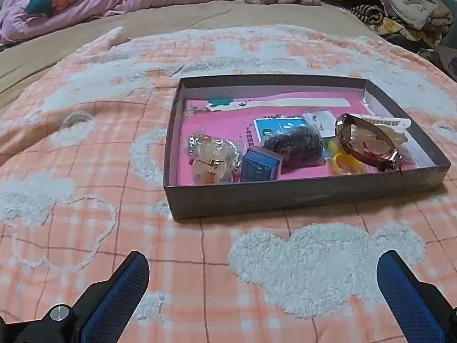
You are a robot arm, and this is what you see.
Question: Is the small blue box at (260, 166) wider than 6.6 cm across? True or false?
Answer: False.

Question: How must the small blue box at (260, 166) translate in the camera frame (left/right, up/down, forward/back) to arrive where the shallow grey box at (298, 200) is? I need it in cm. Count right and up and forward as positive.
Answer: [+3.5, -3.0, +1.4]

